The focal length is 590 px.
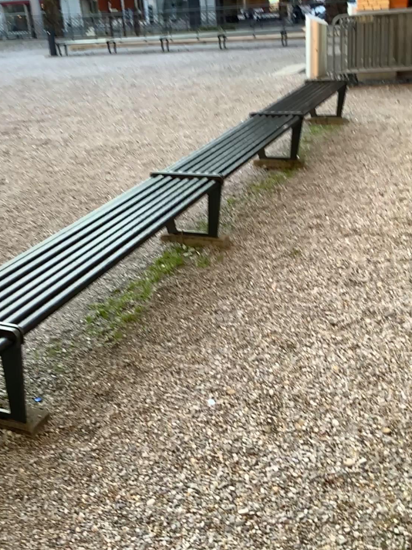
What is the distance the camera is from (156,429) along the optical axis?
238 centimetres

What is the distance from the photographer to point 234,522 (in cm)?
193

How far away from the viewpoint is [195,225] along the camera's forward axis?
14.7 feet

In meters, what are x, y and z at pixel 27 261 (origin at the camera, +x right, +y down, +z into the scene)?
(-0.82, -0.06, 2.76)

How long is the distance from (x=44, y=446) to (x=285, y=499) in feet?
3.21

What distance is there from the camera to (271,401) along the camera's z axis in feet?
8.13

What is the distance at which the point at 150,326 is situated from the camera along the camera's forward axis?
10.3 ft

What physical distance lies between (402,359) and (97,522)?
4.83ft

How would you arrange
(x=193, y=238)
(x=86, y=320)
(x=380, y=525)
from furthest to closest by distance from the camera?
(x=193, y=238) > (x=86, y=320) > (x=380, y=525)

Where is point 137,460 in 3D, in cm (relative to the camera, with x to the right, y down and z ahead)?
(-26, 69, 224)

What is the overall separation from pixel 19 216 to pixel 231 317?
2411 millimetres

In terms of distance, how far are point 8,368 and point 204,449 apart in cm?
83

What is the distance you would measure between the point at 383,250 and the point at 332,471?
194cm

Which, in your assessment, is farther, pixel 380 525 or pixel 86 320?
pixel 86 320

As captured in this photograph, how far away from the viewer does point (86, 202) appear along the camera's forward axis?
192 inches

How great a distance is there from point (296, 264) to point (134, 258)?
1077mm

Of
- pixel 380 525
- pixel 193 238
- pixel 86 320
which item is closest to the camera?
pixel 380 525

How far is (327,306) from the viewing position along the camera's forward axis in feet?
10.3

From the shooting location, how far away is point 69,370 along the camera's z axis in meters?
2.83

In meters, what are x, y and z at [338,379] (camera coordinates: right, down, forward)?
(0.58, 0.45, 2.57)

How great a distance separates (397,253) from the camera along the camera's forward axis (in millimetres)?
3640
